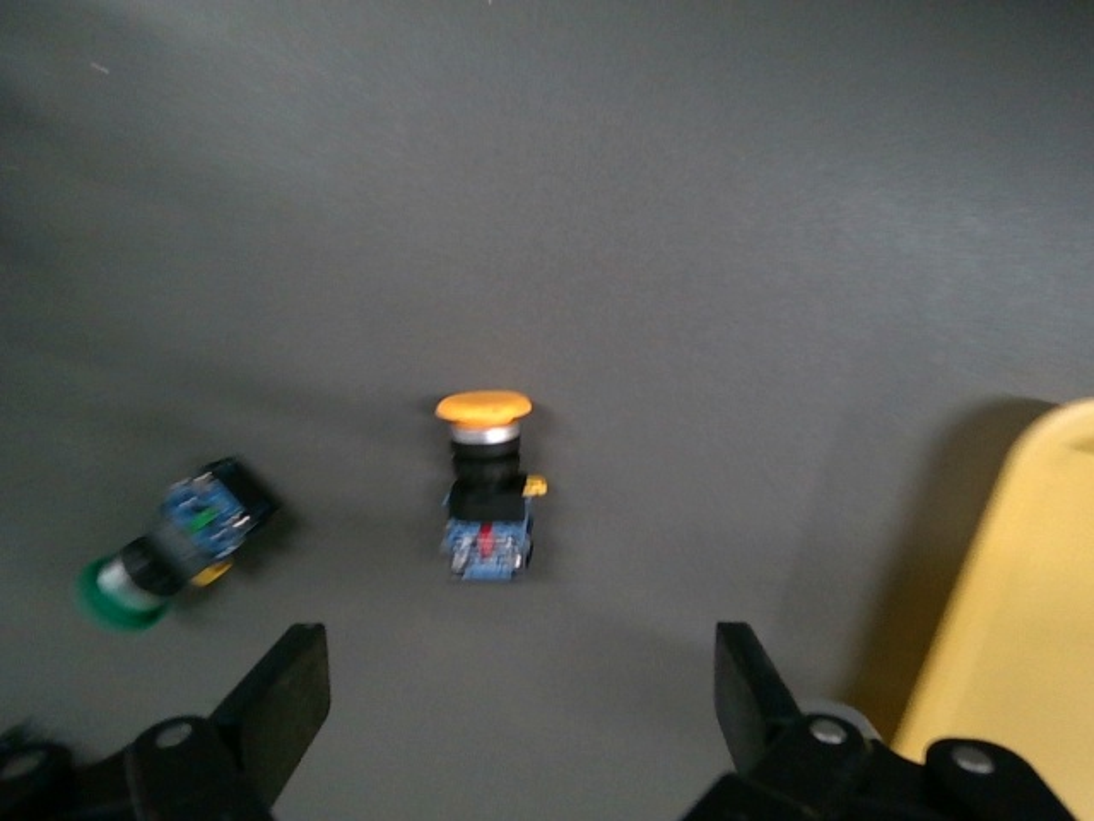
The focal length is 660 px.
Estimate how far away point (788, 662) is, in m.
0.312
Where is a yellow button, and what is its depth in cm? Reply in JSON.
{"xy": [476, 409], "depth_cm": 26.9}
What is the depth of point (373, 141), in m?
0.280
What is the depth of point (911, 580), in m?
0.303
